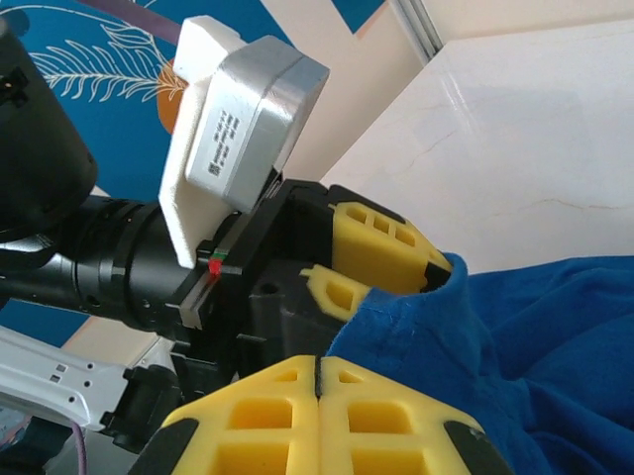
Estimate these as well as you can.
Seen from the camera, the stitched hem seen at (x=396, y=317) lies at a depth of 122 mm.
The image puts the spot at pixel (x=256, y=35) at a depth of 666 mm.
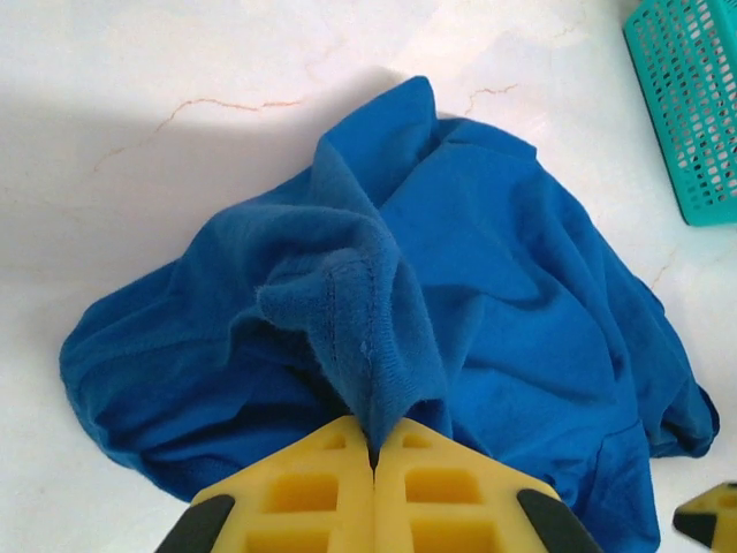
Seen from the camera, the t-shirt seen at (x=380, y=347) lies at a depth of 86 mm.
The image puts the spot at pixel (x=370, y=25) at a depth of 331 mm.
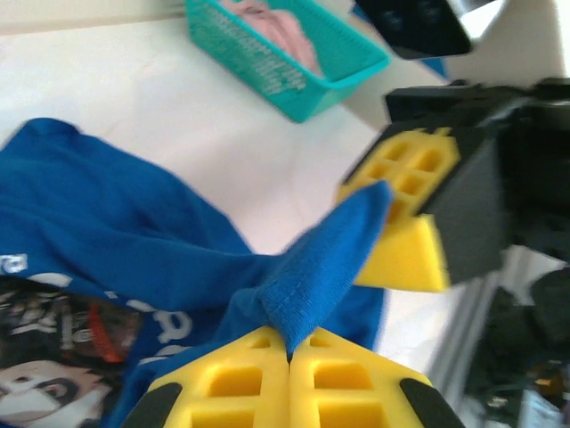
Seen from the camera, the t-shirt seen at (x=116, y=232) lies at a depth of 289 mm.
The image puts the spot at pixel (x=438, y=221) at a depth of 116 mm.
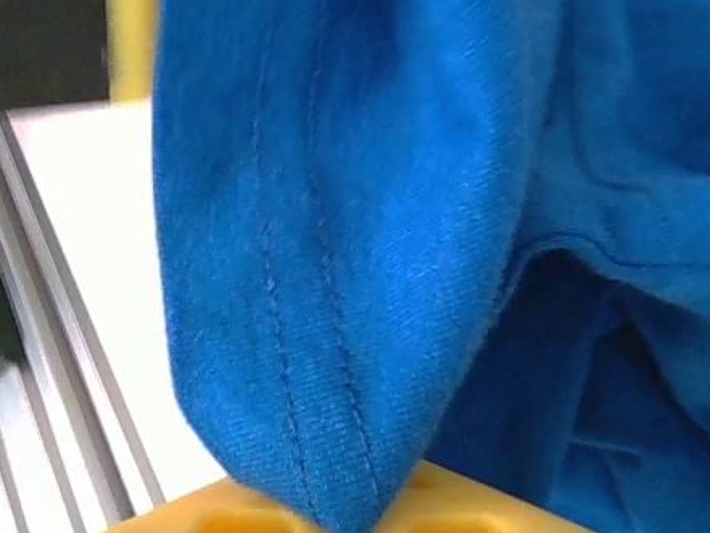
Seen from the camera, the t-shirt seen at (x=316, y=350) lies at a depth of 69 mm.
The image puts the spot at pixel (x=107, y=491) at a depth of 261 mm.
